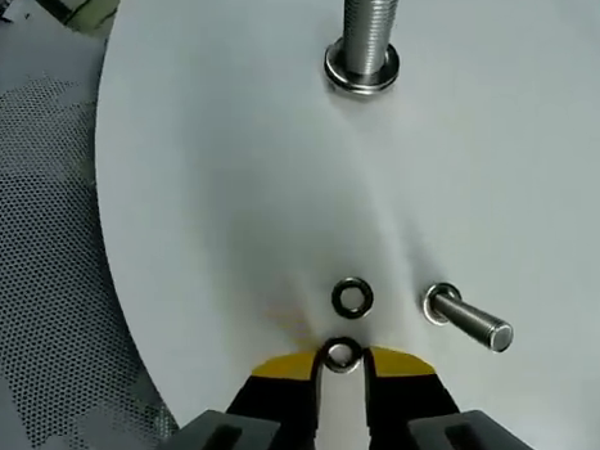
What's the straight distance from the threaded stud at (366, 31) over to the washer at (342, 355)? 14.0 cm.
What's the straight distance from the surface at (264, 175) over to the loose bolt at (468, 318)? 10.6 cm.
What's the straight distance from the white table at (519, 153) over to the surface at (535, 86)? 6.0 cm.
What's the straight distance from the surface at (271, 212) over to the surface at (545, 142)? 16.5 cm.
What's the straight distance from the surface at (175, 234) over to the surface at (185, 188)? 2.5 cm.
